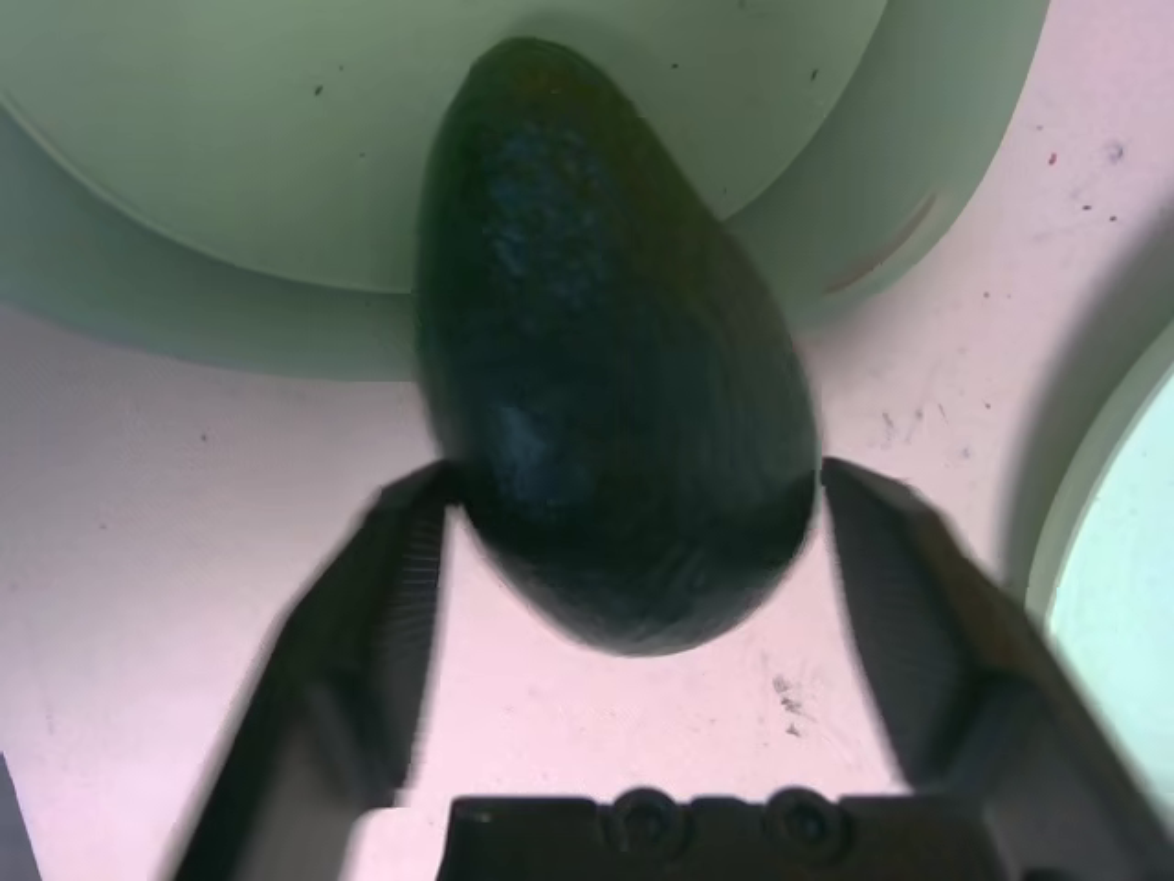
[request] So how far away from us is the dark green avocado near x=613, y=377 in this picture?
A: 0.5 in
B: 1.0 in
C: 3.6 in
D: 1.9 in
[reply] C
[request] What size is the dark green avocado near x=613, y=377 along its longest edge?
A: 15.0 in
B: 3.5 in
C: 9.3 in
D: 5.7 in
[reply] B
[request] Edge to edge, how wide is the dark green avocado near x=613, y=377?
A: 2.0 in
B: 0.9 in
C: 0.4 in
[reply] A
